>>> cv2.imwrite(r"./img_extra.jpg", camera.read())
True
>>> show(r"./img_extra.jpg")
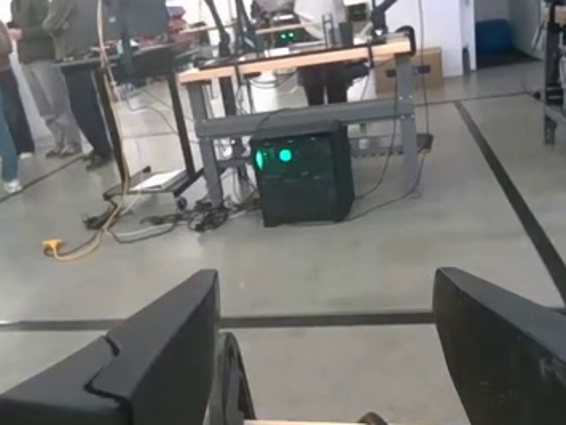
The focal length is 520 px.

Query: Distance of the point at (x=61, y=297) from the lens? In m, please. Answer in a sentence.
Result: The depth is 2.34 m.
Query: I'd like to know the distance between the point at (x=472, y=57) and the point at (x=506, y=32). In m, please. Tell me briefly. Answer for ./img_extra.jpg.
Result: Roughly 0.50 m.
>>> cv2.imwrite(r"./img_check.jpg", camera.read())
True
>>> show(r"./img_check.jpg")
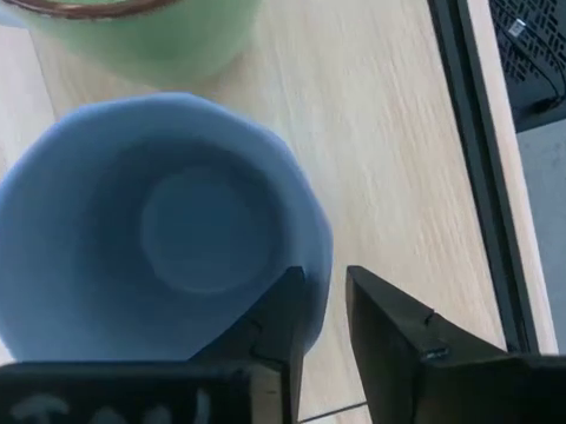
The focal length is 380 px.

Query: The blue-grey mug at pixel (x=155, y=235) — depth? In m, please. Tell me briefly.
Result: Approximately 0.18 m.
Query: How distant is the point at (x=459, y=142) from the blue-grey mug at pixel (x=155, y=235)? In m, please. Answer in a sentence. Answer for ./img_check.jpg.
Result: That's roughly 0.16 m.
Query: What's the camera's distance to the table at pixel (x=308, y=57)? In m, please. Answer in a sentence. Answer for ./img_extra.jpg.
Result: Its depth is about 2.47 m.
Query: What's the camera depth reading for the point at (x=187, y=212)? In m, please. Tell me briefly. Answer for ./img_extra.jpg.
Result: Approximately 3.05 m.
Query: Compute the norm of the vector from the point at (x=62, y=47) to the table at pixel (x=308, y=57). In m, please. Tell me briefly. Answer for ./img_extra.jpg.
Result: About 1.48 m, straight-line.
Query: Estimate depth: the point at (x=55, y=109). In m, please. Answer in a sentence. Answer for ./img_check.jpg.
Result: It's 0.23 m away.
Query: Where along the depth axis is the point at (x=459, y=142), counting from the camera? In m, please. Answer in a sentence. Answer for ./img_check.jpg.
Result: It's about 0.20 m away.
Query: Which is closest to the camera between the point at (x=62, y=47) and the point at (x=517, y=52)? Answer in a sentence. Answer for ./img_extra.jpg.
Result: It looks like the point at (x=62, y=47) is nearer.
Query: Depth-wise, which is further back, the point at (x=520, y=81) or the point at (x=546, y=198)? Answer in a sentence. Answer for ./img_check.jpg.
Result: The point at (x=546, y=198), it's more distant.
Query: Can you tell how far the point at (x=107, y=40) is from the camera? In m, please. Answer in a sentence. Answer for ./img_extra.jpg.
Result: Its depth is about 2.87 m.
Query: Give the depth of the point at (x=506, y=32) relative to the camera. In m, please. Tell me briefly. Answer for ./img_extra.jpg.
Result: 5.59 m or so.
